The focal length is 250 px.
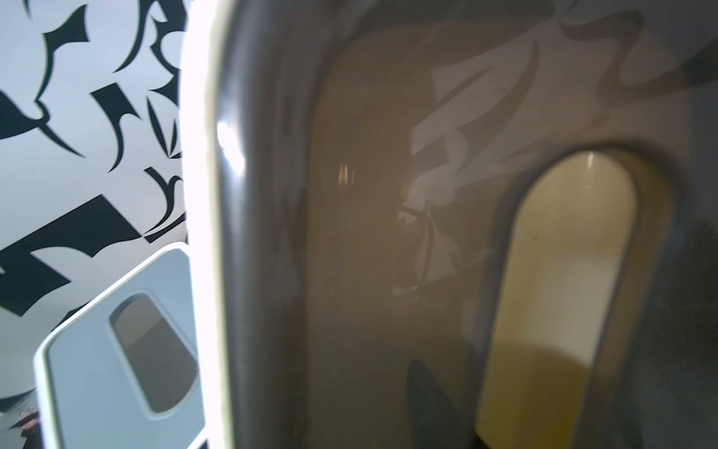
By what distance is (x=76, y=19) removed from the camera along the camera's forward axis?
48.0 cm

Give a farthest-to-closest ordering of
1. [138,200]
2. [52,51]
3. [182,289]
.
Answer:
1. [138,200]
2. [52,51]
3. [182,289]

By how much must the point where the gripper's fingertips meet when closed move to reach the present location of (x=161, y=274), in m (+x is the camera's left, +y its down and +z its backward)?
(0.165, -0.011, -0.129)

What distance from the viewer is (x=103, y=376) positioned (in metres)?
0.17

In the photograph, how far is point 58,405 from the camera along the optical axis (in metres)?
0.16

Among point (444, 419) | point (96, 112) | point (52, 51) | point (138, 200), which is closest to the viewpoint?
point (444, 419)

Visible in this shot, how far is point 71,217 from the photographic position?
0.56 m

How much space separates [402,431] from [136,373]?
17.4cm

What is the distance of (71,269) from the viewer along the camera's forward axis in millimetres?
581

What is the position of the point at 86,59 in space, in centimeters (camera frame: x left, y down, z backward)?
(52.2, -31.6, -50.5)

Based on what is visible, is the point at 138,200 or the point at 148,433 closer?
the point at 148,433

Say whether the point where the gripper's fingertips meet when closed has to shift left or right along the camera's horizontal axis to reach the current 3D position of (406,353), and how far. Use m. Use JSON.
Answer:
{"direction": "right", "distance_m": 0.027}

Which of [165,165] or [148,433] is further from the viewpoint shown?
[165,165]

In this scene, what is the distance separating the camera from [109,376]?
170 millimetres

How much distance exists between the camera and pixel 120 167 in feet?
1.96

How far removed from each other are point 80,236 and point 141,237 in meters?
0.12

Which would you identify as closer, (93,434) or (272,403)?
(272,403)

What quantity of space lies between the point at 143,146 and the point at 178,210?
0.585ft

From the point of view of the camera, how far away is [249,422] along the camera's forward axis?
6.3cm

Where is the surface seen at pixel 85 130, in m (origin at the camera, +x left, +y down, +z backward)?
(0.552, -0.192, -0.533)

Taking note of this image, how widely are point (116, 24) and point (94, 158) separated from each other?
0.871ft

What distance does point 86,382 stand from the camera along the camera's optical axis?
171 mm

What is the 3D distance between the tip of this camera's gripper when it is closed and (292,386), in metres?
0.03

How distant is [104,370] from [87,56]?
63.6cm

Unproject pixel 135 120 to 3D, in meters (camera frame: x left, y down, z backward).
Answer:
(0.495, -0.234, -0.592)

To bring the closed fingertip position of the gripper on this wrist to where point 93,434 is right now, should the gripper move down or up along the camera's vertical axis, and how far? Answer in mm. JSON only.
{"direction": "down", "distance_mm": 63}

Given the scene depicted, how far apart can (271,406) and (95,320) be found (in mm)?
228
